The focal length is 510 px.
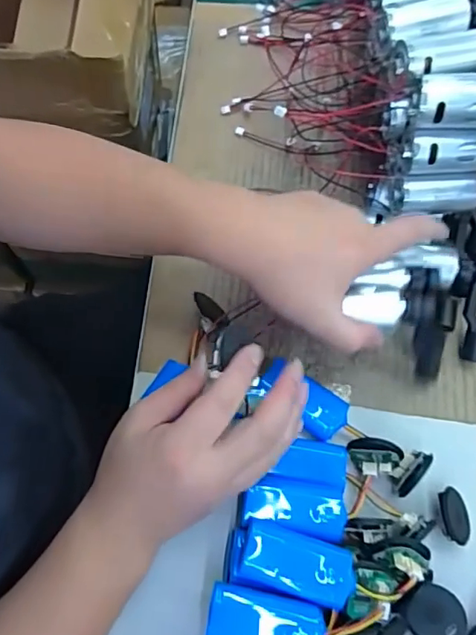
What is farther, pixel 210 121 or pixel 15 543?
pixel 210 121

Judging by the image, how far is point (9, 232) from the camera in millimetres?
357

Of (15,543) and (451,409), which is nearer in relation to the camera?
(15,543)

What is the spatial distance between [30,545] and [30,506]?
0.095 ft

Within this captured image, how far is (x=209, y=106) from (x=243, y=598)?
44.1 centimetres

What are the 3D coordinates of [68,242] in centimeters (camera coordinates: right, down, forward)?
(-12.8, -5.6, 36.5)

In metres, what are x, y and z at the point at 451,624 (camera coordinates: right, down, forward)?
(0.139, 0.207, 0.366)

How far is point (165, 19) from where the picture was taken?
0.889 m

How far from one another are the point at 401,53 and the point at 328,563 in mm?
364

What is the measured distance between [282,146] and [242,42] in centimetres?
13.9

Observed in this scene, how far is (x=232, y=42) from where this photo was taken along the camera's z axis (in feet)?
1.794

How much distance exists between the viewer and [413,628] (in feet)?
1.203

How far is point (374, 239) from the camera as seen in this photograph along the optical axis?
0.342 meters

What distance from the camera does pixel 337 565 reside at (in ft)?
1.104

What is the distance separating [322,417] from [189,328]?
0.424 ft

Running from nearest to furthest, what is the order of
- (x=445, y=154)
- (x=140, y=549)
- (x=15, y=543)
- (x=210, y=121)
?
(x=140, y=549), (x=15, y=543), (x=445, y=154), (x=210, y=121)

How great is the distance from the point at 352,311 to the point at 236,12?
385 millimetres

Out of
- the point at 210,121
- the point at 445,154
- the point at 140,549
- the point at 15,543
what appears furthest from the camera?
the point at 210,121

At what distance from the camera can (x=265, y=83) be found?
0.506 m

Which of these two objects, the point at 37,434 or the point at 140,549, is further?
the point at 37,434

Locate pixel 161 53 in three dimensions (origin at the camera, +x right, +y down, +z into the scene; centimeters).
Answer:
(-13.6, -44.6, 86.3)

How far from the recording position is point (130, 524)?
31.1cm

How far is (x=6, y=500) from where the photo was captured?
355 millimetres
